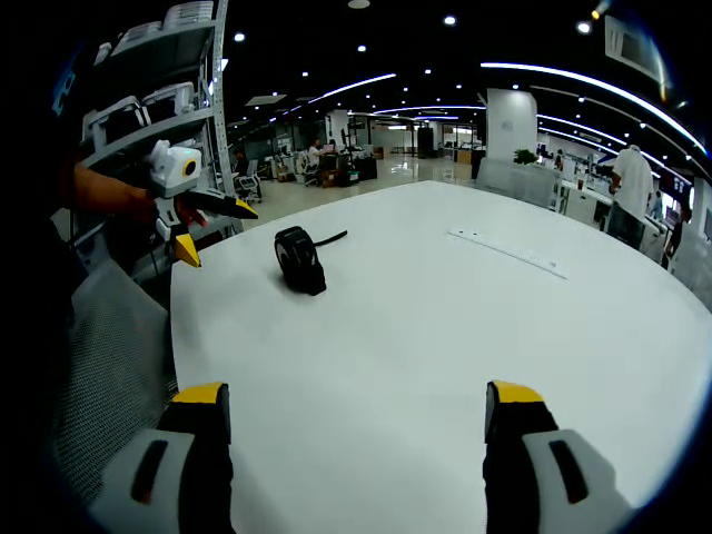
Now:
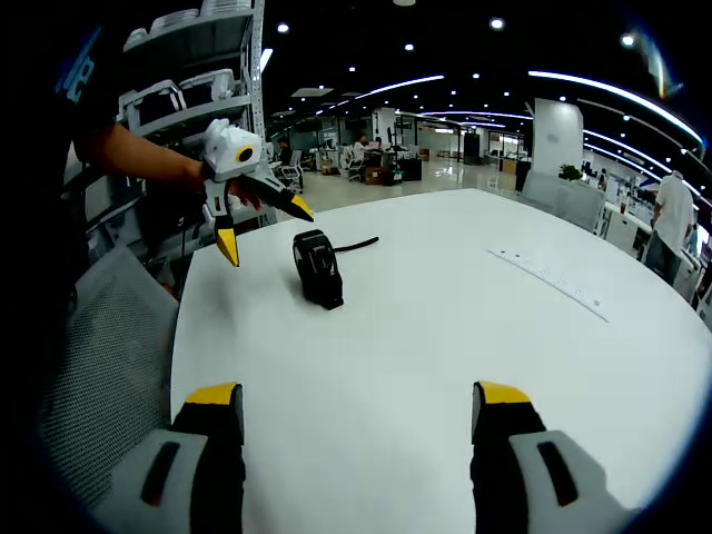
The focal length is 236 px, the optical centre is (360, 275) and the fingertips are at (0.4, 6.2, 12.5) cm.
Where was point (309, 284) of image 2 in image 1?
[293, 275]
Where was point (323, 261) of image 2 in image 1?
[306, 252]
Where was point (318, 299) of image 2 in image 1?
[303, 288]
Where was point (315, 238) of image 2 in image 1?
[296, 233]
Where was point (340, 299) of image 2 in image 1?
[323, 285]
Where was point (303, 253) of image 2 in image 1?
[286, 247]
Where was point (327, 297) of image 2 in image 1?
[311, 285]
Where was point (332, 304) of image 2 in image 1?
[316, 289]
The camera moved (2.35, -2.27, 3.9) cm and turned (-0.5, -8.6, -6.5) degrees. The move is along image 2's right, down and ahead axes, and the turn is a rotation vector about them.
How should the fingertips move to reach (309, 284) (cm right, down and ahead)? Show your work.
Same point in image 1: (293, 275)
Lens distortion: small
Without the rotation = (293, 275) rotated by (0.5, 8.6, 6.5) degrees = (330, 268)
Disparity in x = 330 - 309 = 21 px
Pixels from centre = 330 - 360 = -30 px
Depth = (focal length * move right - pixels from centre * move ahead) / disparity = (236 * 2.35 - (-30) * 3.9) / 21 = (554.6 - (-117)) / 21 = 671.6 / 21 = 32.0 cm
Right of the camera = (x - centre x) * depth / focal length = (309 - 360) * 32.0 / 236 = -6.9 cm
Down from the camera = (y - centre y) * depth / focal length = (284 - 275) * 32.0 / 236 = 1.2 cm
From the fingertips = (right, down, depth) - fingertips = (-6.9, 1.2, 32.0) - (0.4, 6.2, 12.5) = (-7.3, -5.0, 19.5) cm
Between the fingers? no
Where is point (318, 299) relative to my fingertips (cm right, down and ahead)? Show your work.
Same point in image 1: (303, 288)
Lens distortion: small
Without the rotation = (303, 288) rotated by (0.5, 8.6, 6.5) degrees = (338, 281)
Disparity in x = 338 - 318 = 20 px
Pixels from centre = 338 - 360 = -22 px
Depth = (focal length * move right - pixels from centre * move ahead) / disparity = (236 * 2.35 - (-22) * 3.9) / 20 = (554.6 - (-85.8)) / 20 = 640.4 / 20 = 32.0 cm
Right of the camera = (x - centre x) * depth / focal length = (318 - 360) * 32.0 / 236 = -5.7 cm
Down from the camera = (y - centre y) * depth / focal length = (299 - 275) * 32.0 / 236 = 3.3 cm
From the fingertips = (right, down, depth) - fingertips = (-5.7, 3.3, 32.0) - (0.4, 6.2, 12.5) = (-6.1, -2.9, 19.5) cm
Between the fingers? no
